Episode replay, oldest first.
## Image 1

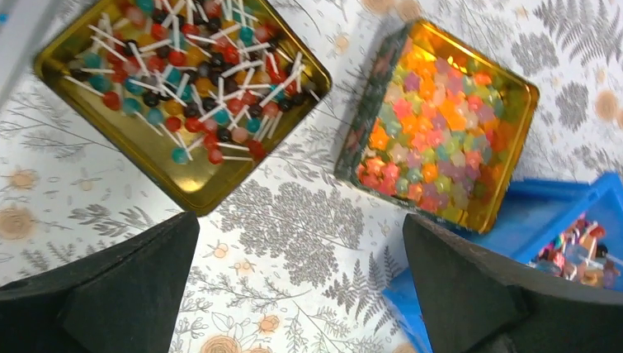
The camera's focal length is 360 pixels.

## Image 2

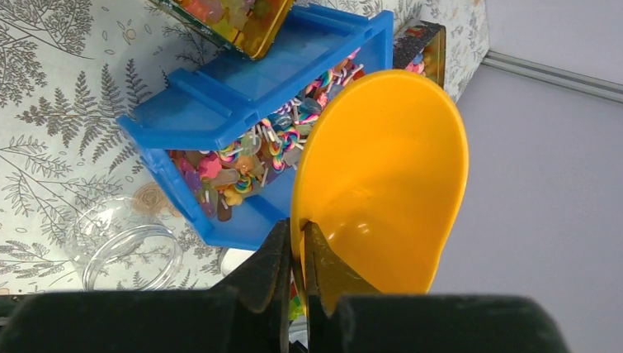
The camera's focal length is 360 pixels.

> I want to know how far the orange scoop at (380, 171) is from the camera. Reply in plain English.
Relative to the camera, the orange scoop at (380, 171) sits at a depth of 15.2 cm.
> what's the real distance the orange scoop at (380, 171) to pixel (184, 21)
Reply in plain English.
The 3D distance between the orange scoop at (380, 171) and pixel (184, 21) comes to 21.6 cm.
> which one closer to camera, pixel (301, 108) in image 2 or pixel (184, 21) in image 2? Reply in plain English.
Of pixel (301, 108) in image 2 and pixel (184, 21) in image 2, the shallower in depth is pixel (184, 21) in image 2.
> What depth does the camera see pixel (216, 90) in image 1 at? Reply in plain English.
The camera sees pixel (216, 90) in image 1 at a depth of 32.2 cm.
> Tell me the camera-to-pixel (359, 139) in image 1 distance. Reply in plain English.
Pixel (359, 139) in image 1 lies at roughly 33.8 cm from the camera.
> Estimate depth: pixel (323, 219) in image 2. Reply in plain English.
The z-distance from the camera to pixel (323, 219) in image 2 is 15.0 cm.
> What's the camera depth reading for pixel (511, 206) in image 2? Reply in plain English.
Pixel (511, 206) in image 2 appears at a camera distance of 79.8 cm.
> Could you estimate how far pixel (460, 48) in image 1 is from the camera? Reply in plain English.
The range from the camera to pixel (460, 48) in image 1 is 35.8 cm.
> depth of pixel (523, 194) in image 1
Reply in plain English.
Relative to the camera, pixel (523, 194) in image 1 sits at a depth of 39.3 cm.
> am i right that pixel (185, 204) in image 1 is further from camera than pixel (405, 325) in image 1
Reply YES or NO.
NO
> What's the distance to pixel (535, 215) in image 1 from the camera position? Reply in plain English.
Pixel (535, 215) in image 1 has a depth from the camera of 35.5 cm.
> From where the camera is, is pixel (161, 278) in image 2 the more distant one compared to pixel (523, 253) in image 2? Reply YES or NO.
NO
